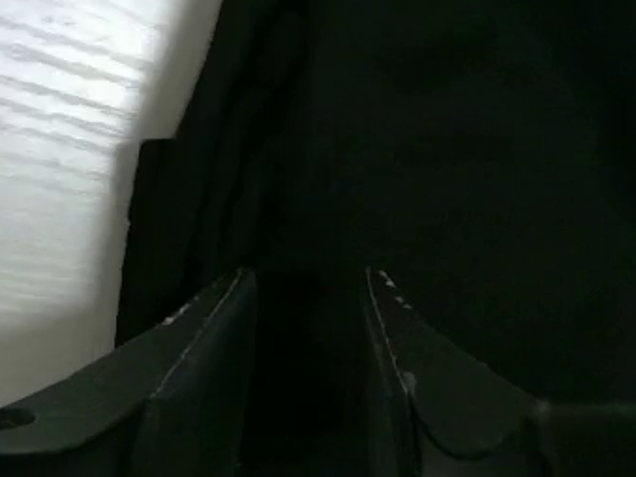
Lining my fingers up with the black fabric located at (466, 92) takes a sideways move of 4.3 centimeters right.
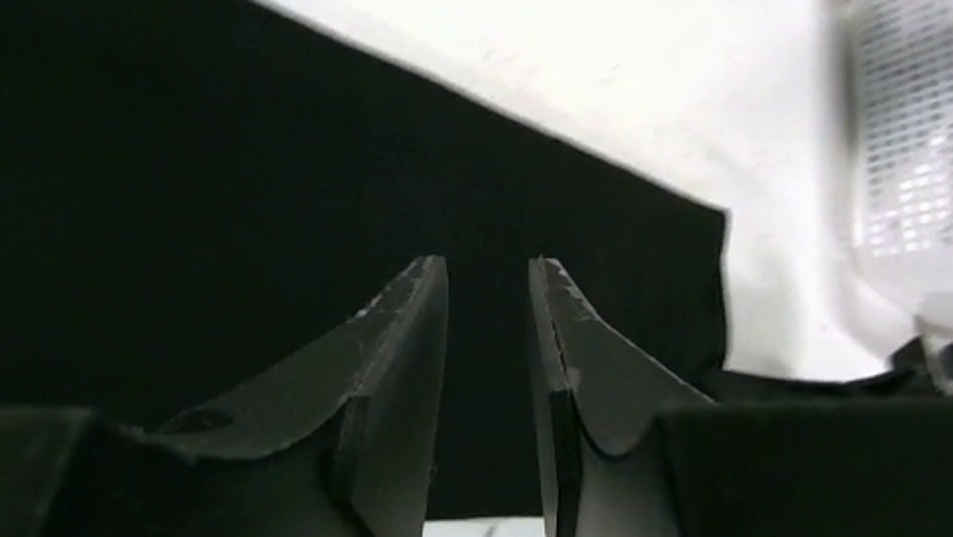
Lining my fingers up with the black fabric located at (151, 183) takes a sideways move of 9.9 centimeters left.
